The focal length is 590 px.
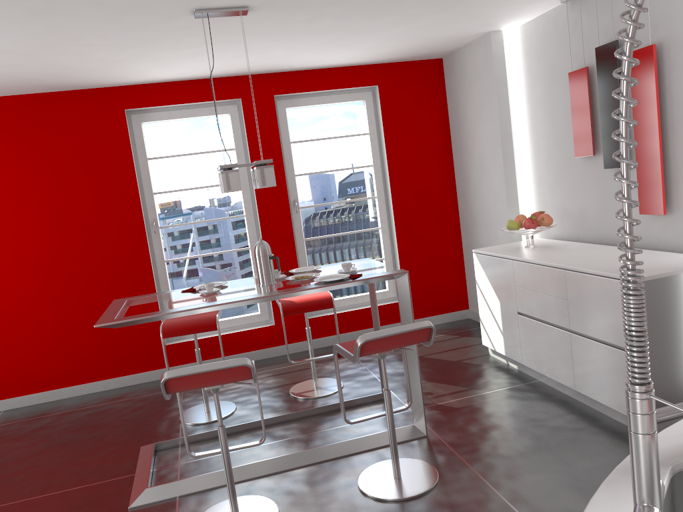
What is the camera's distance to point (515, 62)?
4931 mm

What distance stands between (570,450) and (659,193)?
163 centimetres

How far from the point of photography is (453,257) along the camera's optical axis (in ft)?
19.6

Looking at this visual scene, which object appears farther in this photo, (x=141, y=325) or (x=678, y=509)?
(x=141, y=325)

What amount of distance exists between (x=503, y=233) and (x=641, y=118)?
5.67ft

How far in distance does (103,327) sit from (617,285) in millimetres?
2682

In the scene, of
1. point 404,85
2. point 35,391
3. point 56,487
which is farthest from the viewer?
point 404,85

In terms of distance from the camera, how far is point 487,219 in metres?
5.39

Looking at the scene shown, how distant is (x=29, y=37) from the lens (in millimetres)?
3403

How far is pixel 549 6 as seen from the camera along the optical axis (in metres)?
4.28

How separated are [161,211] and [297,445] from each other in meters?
2.71

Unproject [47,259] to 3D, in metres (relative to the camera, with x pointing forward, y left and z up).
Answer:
(5.04, 2.51, -0.03)

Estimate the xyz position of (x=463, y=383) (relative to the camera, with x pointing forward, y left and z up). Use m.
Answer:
(4.27, -0.88, -0.92)

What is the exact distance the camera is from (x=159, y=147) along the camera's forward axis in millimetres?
5297

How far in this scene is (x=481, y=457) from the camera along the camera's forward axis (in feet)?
10.4

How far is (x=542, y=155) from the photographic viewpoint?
187 inches

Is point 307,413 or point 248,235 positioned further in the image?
point 248,235

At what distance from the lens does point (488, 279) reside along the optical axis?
4531mm

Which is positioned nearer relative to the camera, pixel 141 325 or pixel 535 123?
pixel 535 123

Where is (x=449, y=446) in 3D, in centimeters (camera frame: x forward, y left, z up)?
(334, -61, -108)

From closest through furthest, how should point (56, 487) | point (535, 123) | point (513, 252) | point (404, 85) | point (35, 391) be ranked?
point (56, 487) < point (513, 252) < point (535, 123) < point (35, 391) < point (404, 85)

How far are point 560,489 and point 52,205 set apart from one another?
4.41 metres

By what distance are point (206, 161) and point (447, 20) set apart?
245 centimetres
